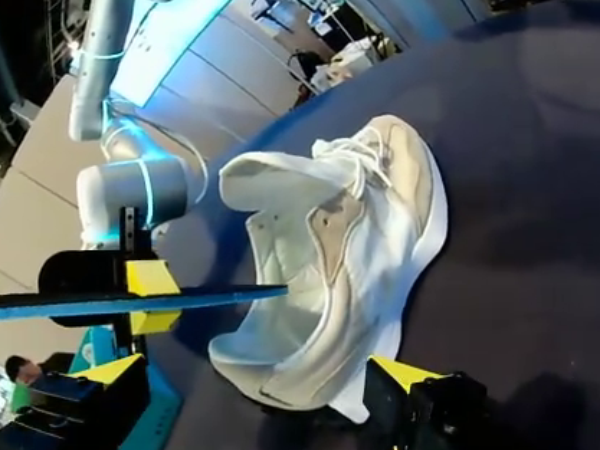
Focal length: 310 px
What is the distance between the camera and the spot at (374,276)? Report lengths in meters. About 0.190 meters.
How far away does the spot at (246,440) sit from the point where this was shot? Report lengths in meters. About 0.254 meters.
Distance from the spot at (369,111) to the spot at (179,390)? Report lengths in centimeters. About 52.1 centimeters.
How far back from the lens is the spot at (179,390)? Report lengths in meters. About 0.396 meters.
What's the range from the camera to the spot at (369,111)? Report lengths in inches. About 17.1 inches.
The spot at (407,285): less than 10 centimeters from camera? No.
